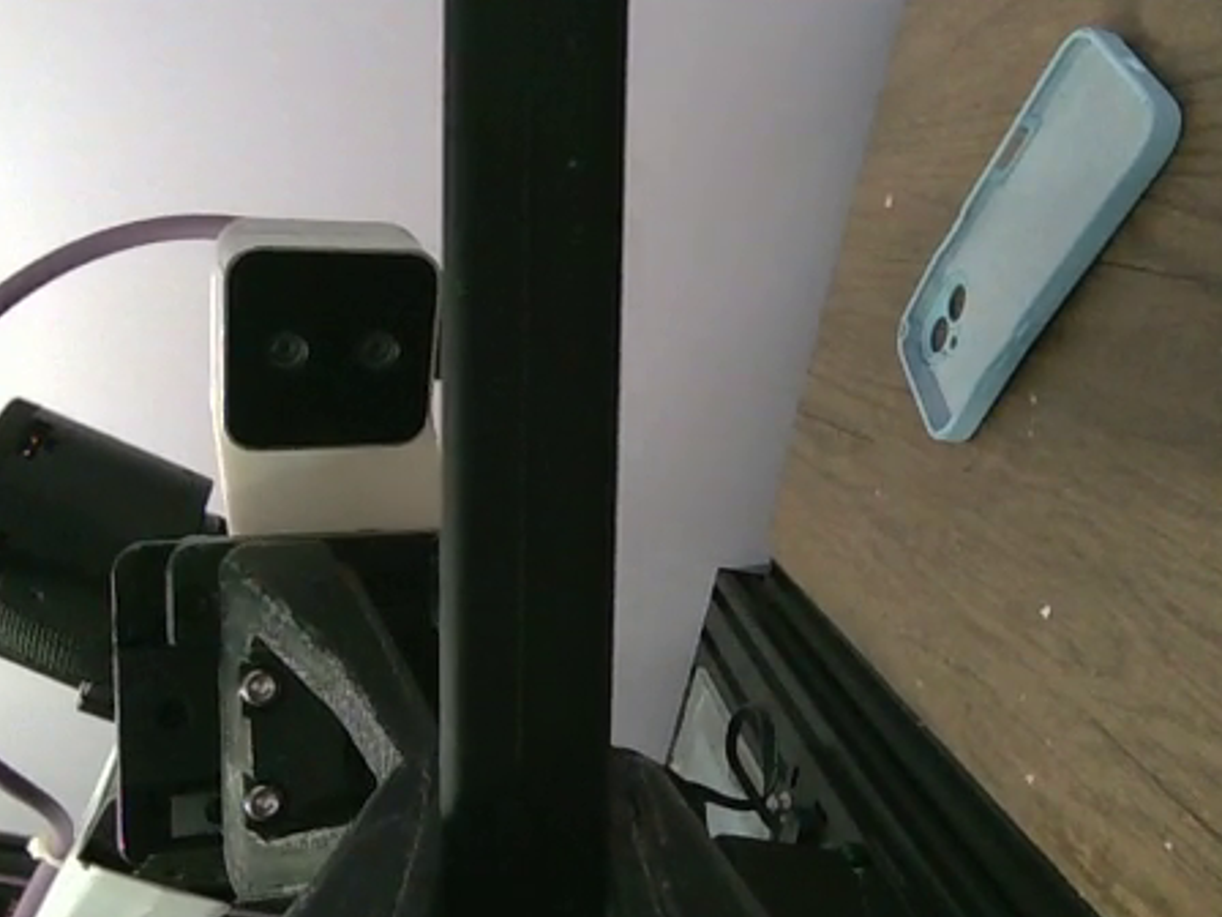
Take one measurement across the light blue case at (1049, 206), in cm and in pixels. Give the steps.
Real size ~ 15.3 cm
Endpoints: (923, 415), (1138, 60)
Apparent size = sqrt((1138 - 923)**2 + (415 - 60)**2) = 415 px
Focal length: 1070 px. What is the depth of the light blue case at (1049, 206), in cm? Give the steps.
Distance from the camera = focal length * real size / apparent size = 1070 * 15.3 / 415 = 39.4 cm
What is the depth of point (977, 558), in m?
0.40
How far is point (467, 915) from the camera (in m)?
0.07
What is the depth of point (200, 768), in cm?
21.7
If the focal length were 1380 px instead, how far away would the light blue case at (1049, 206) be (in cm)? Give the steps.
Distance from the camera = focal length * real size / apparent size = 1380 * 15.3 / 415 = 50.9 cm
